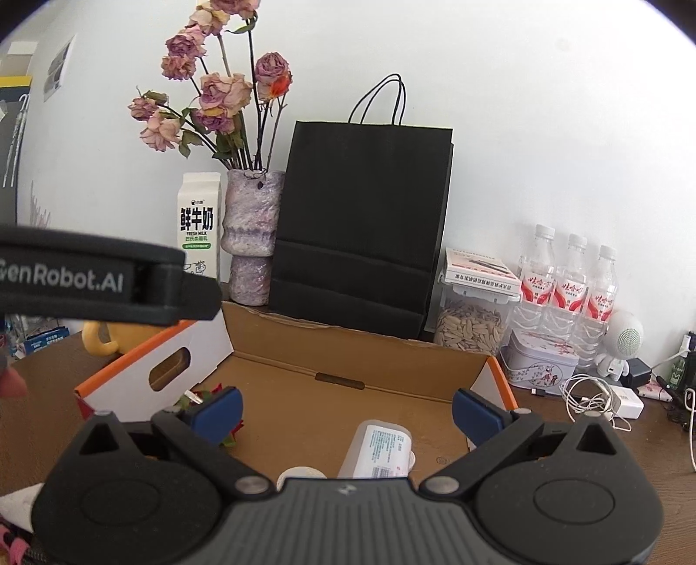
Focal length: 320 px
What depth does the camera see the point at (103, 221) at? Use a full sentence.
The point at (103, 221) has a depth from the camera of 85.7cm.
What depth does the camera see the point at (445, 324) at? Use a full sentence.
The point at (445, 324) has a depth from the camera of 44.4cm.
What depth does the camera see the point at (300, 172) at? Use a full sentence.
The point at (300, 172) has a depth from the camera of 46.9cm.
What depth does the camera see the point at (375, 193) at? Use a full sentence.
The point at (375, 193) has a depth from the camera of 43.8cm.
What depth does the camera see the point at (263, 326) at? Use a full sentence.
The point at (263, 326) has a depth from the camera of 37.9cm.
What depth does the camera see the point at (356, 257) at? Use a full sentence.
The point at (356, 257) has a depth from the camera of 47.3cm.
